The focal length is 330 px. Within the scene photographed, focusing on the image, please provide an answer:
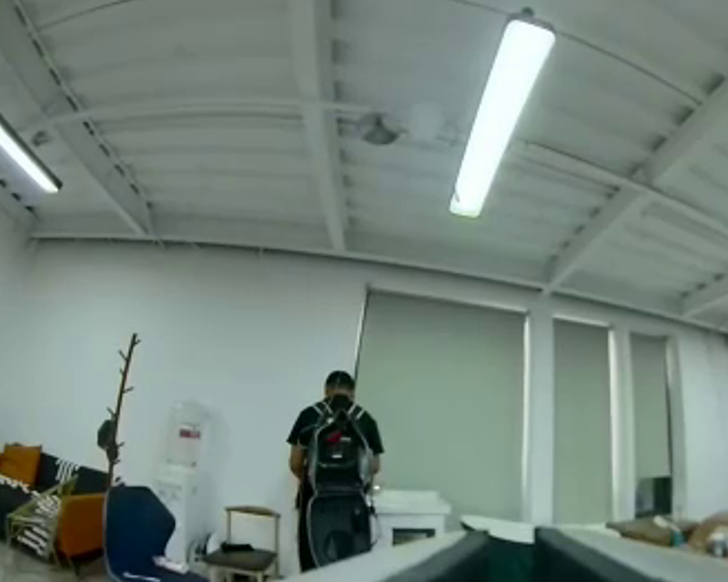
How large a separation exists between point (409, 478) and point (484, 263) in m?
1.994

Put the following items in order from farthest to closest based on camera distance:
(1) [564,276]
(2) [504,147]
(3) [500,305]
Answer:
1. (3) [500,305]
2. (1) [564,276]
3. (2) [504,147]

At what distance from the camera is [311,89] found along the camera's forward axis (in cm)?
164.2

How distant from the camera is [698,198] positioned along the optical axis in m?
1.566

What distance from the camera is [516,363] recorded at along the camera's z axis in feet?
9.311

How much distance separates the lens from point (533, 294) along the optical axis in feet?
9.987

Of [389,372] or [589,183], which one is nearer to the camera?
[589,183]

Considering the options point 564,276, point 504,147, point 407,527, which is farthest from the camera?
point 564,276

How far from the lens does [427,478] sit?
97.47 inches

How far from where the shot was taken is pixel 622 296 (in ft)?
8.773

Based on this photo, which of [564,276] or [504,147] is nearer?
[504,147]

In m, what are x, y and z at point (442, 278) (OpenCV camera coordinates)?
(0.725, -0.129, 3.166)

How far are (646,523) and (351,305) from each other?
320.2 cm

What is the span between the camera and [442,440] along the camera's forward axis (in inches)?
102.32

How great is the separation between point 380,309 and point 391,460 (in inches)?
52.66

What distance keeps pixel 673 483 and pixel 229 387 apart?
14.461ft

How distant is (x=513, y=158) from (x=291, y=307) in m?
2.125

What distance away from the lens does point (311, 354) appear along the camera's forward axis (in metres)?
2.898

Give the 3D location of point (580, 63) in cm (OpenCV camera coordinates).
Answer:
(89.0, -115.2, 127.4)

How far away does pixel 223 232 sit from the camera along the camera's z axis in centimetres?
317.1

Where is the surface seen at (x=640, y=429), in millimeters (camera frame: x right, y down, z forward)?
(2710, 1357, 2385)

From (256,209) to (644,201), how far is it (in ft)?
9.492
